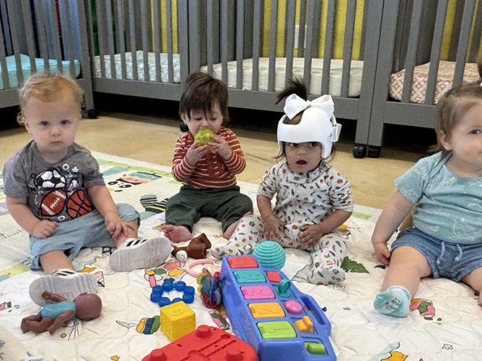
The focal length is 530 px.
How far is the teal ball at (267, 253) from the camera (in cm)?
131.3
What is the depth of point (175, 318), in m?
1.111
